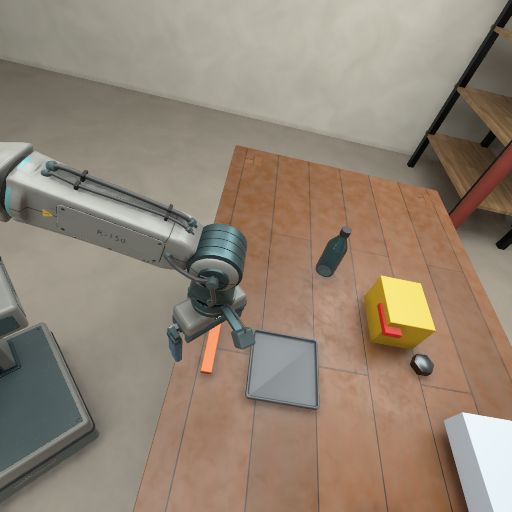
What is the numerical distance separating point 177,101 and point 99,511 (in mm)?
3435

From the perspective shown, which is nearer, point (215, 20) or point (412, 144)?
point (215, 20)

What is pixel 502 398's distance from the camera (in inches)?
32.56

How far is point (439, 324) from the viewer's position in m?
0.950

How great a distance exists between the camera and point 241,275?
39.7cm

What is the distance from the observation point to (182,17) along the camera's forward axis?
9.409 feet

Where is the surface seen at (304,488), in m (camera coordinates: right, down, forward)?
(0.094, 0.451, 0.617)

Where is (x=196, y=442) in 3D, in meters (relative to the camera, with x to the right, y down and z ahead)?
(-0.119, 0.372, 0.633)

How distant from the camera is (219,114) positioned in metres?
3.391

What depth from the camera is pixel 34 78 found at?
3.152 m

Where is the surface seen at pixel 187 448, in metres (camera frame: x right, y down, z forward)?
(-0.134, 0.378, 0.623)

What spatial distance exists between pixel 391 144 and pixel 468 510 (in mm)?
3580

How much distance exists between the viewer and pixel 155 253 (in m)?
0.383

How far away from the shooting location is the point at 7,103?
2782 mm

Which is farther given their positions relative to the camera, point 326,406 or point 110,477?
point 110,477

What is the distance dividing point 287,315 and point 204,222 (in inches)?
60.33

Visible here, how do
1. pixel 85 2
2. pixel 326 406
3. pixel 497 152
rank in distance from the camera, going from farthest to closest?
pixel 497 152
pixel 85 2
pixel 326 406

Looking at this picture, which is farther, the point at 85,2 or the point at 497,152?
the point at 497,152

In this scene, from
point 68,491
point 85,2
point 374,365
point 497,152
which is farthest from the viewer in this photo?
point 497,152

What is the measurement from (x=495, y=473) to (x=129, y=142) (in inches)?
117.61

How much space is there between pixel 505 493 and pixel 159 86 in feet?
12.534

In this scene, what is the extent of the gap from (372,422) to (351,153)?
3125mm

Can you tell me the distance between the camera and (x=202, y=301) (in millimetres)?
446
